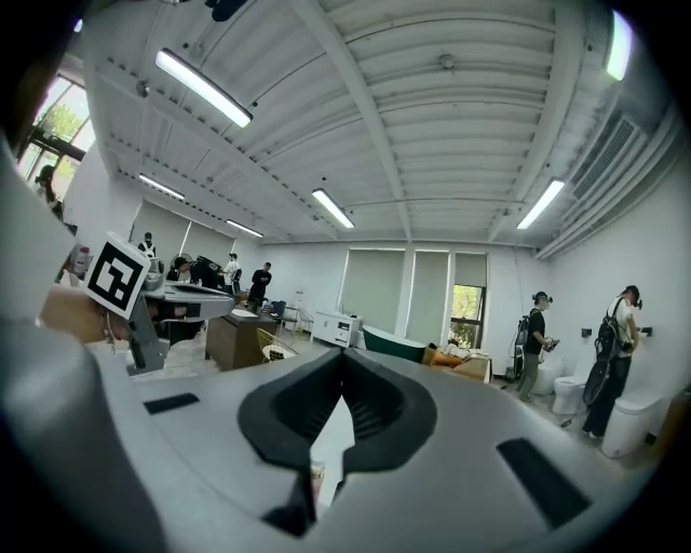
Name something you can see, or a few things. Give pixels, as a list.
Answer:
- bottle (316, 473)

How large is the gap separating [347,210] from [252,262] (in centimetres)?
439.1

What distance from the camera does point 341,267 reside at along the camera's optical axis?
4.262 m

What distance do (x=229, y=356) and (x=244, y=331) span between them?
1.104 ft

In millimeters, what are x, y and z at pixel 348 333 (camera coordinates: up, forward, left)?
(-1259, 3239, -60)

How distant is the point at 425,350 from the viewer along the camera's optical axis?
2428 millimetres

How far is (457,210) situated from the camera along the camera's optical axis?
2.282 metres

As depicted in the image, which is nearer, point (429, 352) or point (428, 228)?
point (429, 352)

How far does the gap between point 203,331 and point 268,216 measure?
3.075 meters

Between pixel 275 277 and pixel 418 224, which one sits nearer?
pixel 418 224

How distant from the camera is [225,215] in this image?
13.406 feet

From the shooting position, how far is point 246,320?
143.1cm

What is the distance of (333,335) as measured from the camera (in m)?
3.366

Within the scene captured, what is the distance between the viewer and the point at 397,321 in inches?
132.10

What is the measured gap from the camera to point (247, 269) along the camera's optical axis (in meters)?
5.478

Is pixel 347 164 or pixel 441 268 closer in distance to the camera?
pixel 347 164

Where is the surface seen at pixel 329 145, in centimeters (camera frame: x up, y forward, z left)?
(152.0, 166.2, 18.5)

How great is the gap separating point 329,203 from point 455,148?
179.1 centimetres
